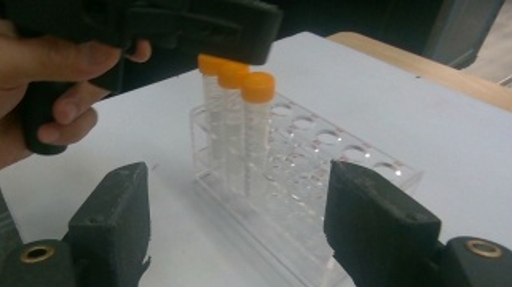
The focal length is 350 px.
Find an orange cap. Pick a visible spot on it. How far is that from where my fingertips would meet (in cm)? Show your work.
Where the fingertips would meet: pixel (240, 217), depth ~ 11.2 cm
Orange cap: pixel (259, 80), depth ~ 20.6 cm
Ahead = object depth - fingertip depth = 20.6 - 11.2 = 9.4 cm
Right of the fingertips ~ 1.9 cm
Down from the fingertips ~ -7.5 cm
Total distance = sqrt(ahead**2 + right**2 + down**2) = sqrt(9.4**2 + 1.9**2 + (-7.5)**2) = 12.2 cm
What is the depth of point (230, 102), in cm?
23.4
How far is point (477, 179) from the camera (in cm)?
31.1
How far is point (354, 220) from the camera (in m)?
0.091
